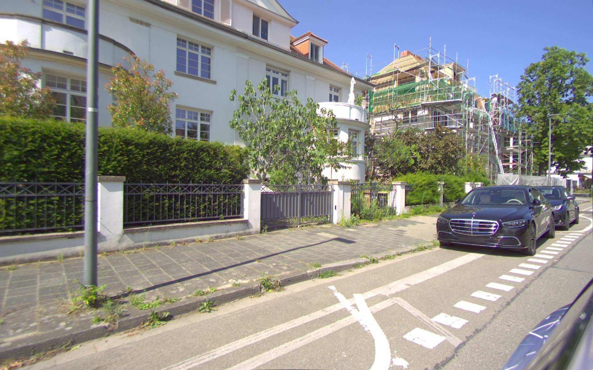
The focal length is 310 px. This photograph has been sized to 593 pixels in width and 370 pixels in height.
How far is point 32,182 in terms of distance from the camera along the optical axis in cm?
518

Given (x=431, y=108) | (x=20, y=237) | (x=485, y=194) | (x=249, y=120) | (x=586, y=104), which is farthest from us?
(x=586, y=104)

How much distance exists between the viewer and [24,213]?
17.0 ft

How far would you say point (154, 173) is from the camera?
6640 millimetres

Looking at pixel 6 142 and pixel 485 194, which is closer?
pixel 6 142

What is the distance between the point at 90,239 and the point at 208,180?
2.64 meters

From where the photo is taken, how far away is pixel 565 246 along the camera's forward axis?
7276 mm

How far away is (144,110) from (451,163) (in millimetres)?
19486

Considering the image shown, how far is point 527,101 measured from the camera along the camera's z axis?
35811 millimetres

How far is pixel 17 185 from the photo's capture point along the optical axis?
17.6 feet

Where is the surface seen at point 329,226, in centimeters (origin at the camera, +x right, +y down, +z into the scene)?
(112, 131, 921)

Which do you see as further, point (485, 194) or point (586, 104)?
point (586, 104)

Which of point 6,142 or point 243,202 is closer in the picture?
point 6,142

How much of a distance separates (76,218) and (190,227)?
6.90ft

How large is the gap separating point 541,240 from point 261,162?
11840mm

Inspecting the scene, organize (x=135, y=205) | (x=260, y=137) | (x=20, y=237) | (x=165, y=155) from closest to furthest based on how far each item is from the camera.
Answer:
(x=20, y=237)
(x=135, y=205)
(x=165, y=155)
(x=260, y=137)

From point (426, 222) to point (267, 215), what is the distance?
6.26 m

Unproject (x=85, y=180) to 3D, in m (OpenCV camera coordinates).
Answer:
(-3.90, -0.03, 5.77)

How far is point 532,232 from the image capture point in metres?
6.40

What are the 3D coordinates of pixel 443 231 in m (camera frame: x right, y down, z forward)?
(3.62, 1.16, 7.34)

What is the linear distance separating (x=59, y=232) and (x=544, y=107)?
1848 inches

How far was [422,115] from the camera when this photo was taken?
27393 mm

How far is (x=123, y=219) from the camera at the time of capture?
20.2 feet
